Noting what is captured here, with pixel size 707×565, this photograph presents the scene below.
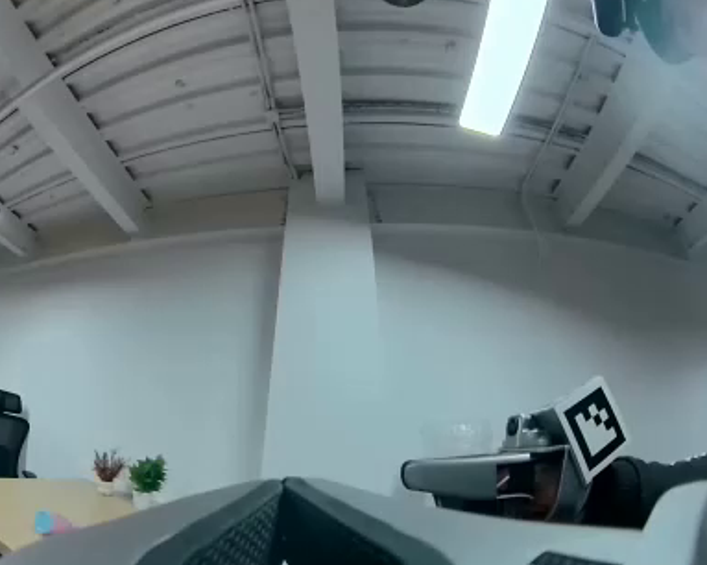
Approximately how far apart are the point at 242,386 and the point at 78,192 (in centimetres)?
335.3

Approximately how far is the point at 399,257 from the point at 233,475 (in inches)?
100.24

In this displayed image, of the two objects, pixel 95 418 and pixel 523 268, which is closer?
pixel 95 418

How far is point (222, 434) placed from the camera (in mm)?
1833

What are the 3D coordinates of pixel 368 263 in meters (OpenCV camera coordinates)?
(0.126, -0.165, 2.424)

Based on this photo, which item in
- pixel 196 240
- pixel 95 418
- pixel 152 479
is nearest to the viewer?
pixel 152 479

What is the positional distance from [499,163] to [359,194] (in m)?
1.527

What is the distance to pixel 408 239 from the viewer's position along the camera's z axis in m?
3.078

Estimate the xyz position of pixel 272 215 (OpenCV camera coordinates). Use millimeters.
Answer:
(-846, -747, 2931)

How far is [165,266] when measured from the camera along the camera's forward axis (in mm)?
2727

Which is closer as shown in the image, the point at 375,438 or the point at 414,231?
the point at 375,438

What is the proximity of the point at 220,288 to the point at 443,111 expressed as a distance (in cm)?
266.7

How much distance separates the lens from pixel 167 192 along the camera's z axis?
293.0 centimetres

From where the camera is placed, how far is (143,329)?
2304 mm

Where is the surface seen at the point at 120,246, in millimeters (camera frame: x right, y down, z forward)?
(-2841, -593, 2768)

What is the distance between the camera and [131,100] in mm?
1949

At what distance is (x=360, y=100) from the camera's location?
234.4 centimetres

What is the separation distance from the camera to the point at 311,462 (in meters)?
1.564

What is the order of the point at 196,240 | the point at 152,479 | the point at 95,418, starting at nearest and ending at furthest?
1. the point at 152,479
2. the point at 95,418
3. the point at 196,240

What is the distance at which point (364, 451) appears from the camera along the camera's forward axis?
64.90 inches

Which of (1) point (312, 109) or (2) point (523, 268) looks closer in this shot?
(1) point (312, 109)

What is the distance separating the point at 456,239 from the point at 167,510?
10.947 ft

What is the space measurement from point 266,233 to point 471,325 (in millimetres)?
2235
